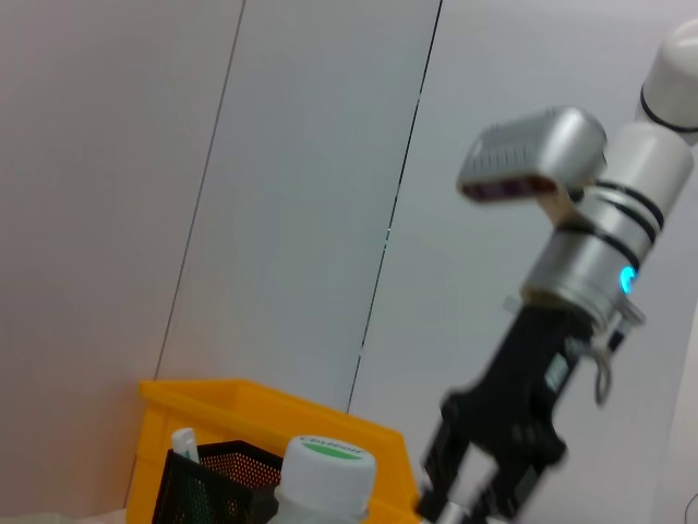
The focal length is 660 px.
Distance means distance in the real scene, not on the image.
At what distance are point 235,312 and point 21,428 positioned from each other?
0.242m

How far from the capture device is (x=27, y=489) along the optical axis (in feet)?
1.632

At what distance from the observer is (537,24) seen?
907mm

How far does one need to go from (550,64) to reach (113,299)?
2.142 ft

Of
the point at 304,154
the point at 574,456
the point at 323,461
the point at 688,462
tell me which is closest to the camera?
the point at 323,461

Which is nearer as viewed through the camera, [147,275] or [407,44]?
[147,275]

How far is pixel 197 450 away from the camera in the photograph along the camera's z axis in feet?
1.464

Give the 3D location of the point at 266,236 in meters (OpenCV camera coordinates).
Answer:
(-0.079, -0.031, 0.703)

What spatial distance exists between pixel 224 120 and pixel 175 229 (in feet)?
0.369

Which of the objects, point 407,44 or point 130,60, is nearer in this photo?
point 130,60

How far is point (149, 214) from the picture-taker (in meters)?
0.553

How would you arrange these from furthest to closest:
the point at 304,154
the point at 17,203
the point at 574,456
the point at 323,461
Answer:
1. the point at 574,456
2. the point at 304,154
3. the point at 17,203
4. the point at 323,461

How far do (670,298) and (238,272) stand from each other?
0.519 metres

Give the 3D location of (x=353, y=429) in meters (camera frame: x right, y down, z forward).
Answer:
(0.011, 0.148, 0.600)

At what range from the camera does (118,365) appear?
0.554 metres

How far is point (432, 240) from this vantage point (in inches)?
36.53

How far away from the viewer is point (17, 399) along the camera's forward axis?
476 mm

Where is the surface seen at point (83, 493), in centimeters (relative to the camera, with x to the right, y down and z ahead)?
(-21.0, 18.7, 54.7)

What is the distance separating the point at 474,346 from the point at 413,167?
0.875 feet

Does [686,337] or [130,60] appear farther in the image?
[686,337]

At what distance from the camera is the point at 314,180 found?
0.764 meters

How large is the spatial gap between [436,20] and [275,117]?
404 mm

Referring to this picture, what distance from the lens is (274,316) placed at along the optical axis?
74.4 cm
